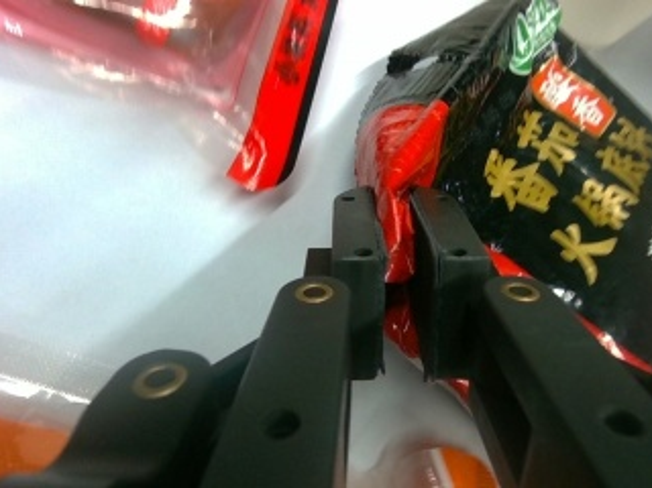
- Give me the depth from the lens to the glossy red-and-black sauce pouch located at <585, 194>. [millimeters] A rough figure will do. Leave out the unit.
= 130
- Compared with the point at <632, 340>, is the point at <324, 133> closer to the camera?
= No
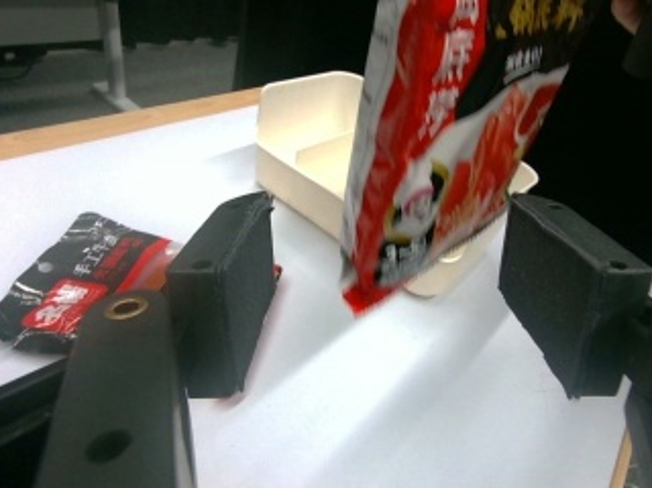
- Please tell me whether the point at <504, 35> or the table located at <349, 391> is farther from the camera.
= table located at <349, 391>
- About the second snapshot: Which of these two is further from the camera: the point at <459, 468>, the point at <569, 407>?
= point at <569, 407>
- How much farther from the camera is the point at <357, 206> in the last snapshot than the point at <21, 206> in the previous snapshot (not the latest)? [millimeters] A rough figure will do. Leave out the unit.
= 102
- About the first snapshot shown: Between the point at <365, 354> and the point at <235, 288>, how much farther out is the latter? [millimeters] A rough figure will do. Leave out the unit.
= 29
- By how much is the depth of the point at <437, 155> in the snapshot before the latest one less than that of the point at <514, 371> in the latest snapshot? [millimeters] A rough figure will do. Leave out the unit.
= 220
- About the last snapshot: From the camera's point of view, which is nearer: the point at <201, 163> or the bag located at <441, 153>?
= bag located at <441, 153>
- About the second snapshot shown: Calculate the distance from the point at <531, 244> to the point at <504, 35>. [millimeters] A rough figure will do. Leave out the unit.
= 126
